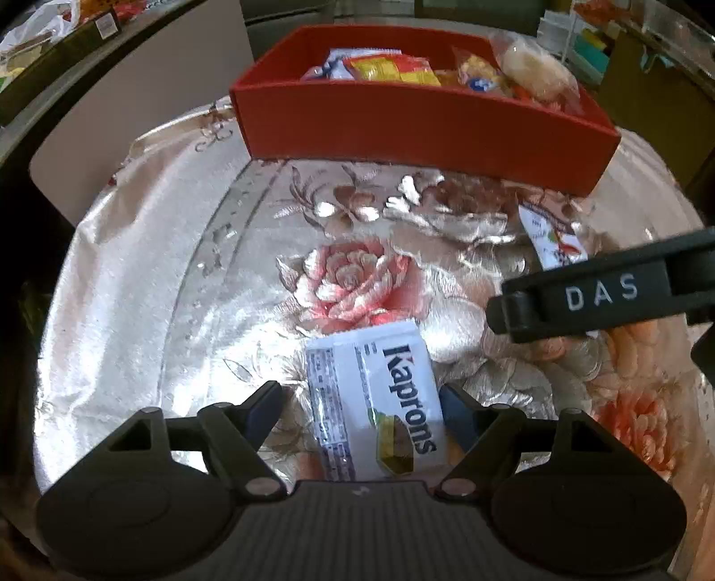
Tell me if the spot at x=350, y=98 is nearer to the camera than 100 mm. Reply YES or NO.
NO
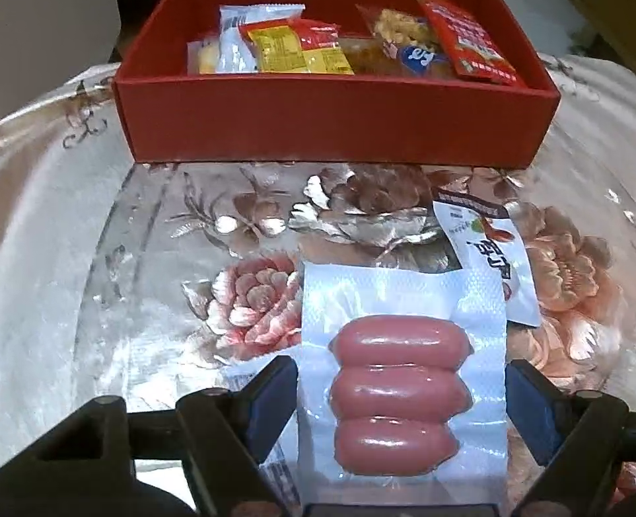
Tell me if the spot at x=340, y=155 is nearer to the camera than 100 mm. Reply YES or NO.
NO
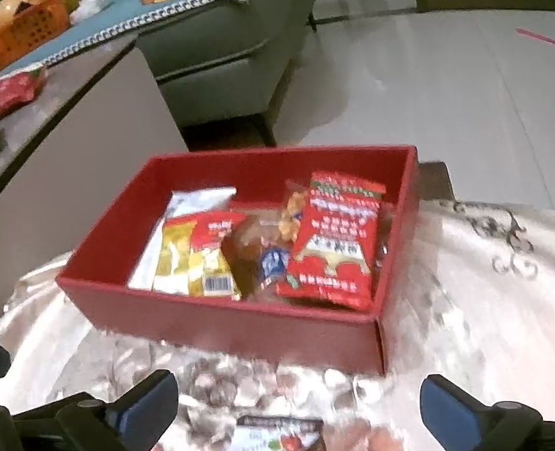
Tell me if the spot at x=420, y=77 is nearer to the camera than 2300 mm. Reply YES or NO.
YES
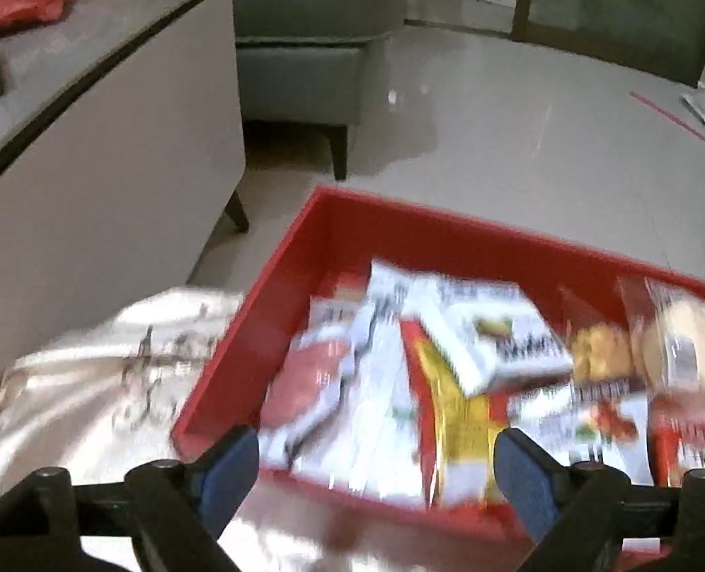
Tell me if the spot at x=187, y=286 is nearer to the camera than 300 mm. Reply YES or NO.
NO
